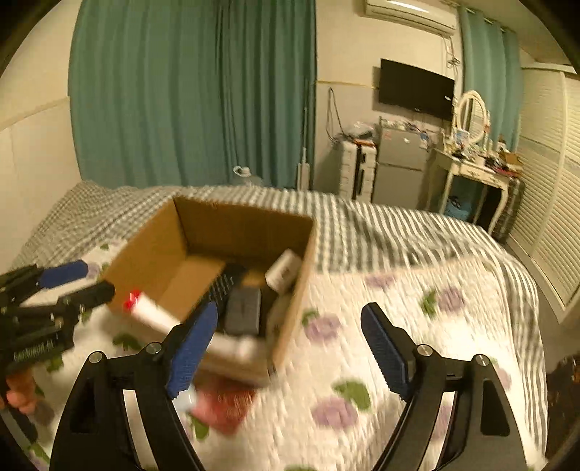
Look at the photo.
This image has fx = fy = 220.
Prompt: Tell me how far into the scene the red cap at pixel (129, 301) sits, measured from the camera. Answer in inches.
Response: around 8.4 inches

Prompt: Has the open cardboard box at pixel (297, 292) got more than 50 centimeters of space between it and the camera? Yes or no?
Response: no

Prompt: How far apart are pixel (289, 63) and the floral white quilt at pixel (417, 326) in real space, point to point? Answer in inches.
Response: around 87.4 inches

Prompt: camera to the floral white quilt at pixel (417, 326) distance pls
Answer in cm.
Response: around 25.3 centimeters

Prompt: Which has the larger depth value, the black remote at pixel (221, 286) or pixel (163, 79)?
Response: pixel (163, 79)

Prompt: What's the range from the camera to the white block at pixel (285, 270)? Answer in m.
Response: around 0.273 meters

